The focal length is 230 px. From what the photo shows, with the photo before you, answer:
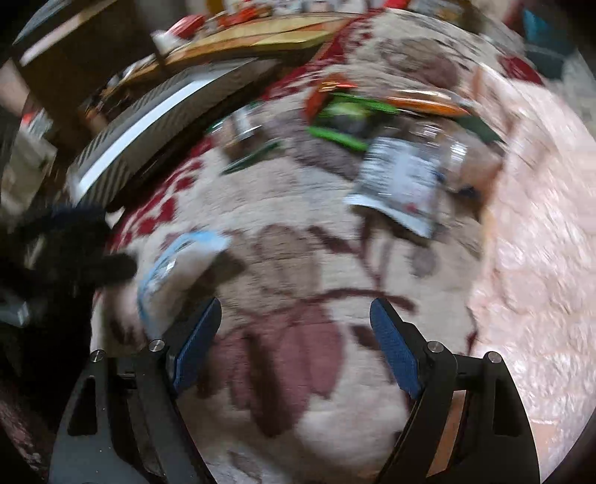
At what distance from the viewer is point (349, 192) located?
6.93 inches

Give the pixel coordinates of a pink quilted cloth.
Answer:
(540, 261)

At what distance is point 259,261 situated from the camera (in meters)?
0.158

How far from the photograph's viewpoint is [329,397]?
0.117 m

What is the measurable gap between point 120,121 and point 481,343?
599 mm

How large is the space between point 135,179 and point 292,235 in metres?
0.218

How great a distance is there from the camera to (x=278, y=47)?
0.445 metres

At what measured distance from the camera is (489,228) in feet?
0.443

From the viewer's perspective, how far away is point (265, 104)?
26.9 centimetres

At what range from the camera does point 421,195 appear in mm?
146

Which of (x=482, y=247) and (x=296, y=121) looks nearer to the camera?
(x=482, y=247)

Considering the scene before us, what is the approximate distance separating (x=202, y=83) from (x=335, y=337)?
488 millimetres

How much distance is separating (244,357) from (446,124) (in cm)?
24.9

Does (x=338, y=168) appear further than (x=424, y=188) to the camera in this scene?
Yes

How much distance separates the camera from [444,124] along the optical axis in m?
0.155

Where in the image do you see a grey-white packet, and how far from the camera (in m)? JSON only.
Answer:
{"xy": [400, 182], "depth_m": 0.148}

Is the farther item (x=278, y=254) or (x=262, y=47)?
(x=262, y=47)

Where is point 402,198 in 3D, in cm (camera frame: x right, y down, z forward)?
(7.7, -3.2, 14.9)

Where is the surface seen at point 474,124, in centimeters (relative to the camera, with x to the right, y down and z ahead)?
(20.9, -13.9, 18.0)
